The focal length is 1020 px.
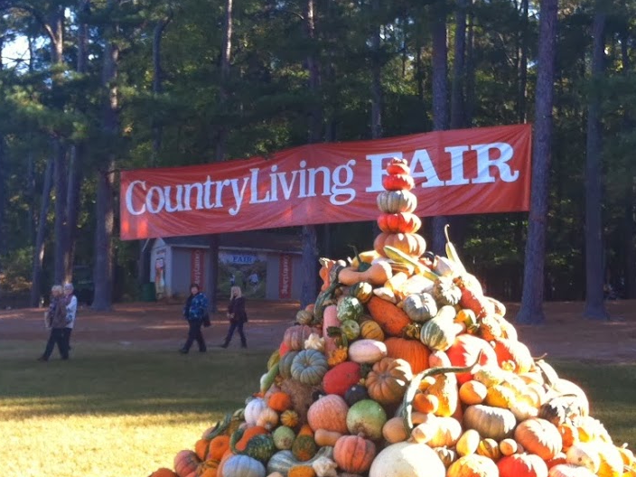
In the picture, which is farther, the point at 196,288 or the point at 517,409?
the point at 196,288

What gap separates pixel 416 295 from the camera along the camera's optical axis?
6194mm

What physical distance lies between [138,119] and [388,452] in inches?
1089

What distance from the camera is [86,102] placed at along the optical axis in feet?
114

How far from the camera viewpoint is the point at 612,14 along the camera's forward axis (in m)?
31.3

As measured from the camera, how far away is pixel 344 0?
34.2 metres

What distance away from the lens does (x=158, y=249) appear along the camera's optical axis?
5001 centimetres

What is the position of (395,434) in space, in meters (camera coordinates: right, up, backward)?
(0.42, -1.07, -5.64)

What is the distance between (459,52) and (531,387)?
32358 mm

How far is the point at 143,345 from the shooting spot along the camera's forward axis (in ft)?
83.8

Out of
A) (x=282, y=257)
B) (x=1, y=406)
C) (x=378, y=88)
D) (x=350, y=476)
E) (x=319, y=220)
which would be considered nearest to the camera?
(x=350, y=476)

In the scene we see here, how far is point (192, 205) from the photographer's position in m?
28.2

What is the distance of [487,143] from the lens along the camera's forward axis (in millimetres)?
23034

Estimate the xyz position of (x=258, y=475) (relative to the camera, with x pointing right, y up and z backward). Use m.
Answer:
(-0.35, -1.38, -5.97)

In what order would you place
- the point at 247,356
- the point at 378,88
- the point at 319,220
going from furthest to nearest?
the point at 378,88 → the point at 319,220 → the point at 247,356

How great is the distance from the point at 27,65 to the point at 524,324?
30455 mm

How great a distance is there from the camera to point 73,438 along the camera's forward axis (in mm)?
11162

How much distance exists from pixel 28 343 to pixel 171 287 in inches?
868

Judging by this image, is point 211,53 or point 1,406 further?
point 211,53

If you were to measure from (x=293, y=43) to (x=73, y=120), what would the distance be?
7.52 meters

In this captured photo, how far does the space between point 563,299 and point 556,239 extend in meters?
5.14

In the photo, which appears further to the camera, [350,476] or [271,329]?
[271,329]

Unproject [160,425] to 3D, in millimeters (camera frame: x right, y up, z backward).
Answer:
(-1879, -2235, -12112)
